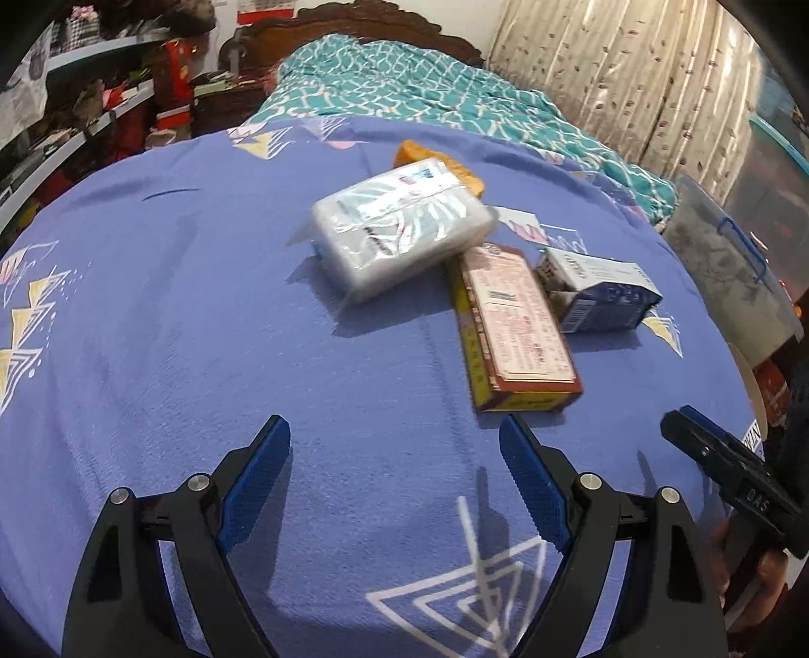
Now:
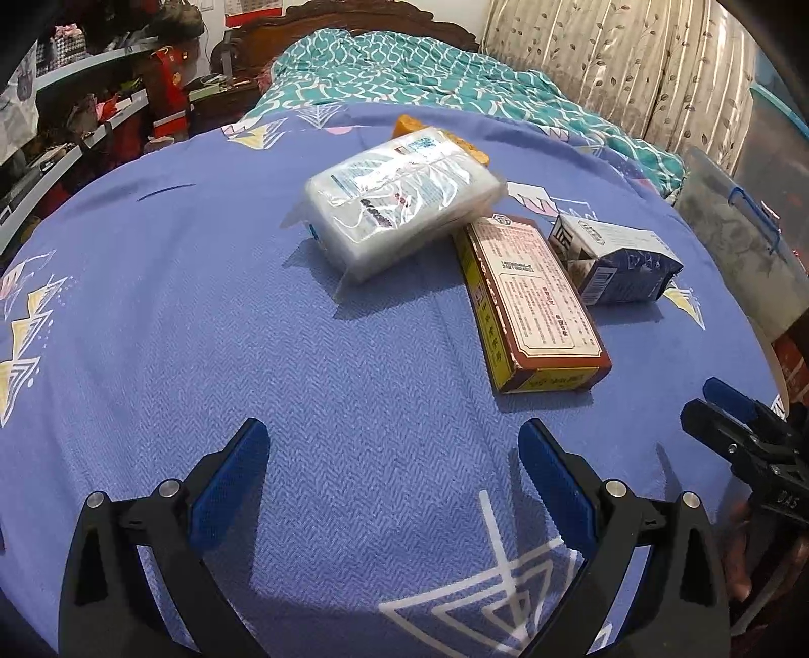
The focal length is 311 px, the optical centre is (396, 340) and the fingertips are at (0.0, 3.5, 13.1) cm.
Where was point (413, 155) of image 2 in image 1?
[414, 185]
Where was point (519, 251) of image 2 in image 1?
[505, 281]
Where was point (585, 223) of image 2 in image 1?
[569, 257]
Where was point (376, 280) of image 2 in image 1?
[374, 301]
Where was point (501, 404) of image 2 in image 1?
[481, 421]
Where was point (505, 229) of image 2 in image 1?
[494, 258]
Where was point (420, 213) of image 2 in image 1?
[418, 244]
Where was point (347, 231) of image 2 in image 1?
[351, 257]
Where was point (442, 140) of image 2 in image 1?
[442, 172]
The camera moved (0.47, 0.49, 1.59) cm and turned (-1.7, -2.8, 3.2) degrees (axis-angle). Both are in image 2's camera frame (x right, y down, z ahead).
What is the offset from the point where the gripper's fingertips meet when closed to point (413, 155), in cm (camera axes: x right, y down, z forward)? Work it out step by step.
Match in image 1: (414, 185)
Lens distortion: too large to triangulate
Estimated depth ≈ 15.1 cm
Right of the camera ≈ 0.9 cm
Down from the camera ≈ -10.3 cm
Offset = (right, down, depth) - fingertips = (0.9, -10.3, 15.1) - (0.0, 3.5, 13.1) = (0.9, -13.8, 2.0) cm
Between the fingers? no
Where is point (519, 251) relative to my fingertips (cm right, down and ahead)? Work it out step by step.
Match in image 1: (505, 281)
Lens distortion: too large to triangulate
Estimated depth ≈ 16.5 cm
Right of the camera ≈ 7.1 cm
Down from the camera ≈ -5.1 cm
Offset = (right, down, depth) - fingertips = (7.1, -5.1, 16.5) - (0.0, 3.5, 13.1) = (7.1, -8.6, 3.4) cm
Between the fingers? no
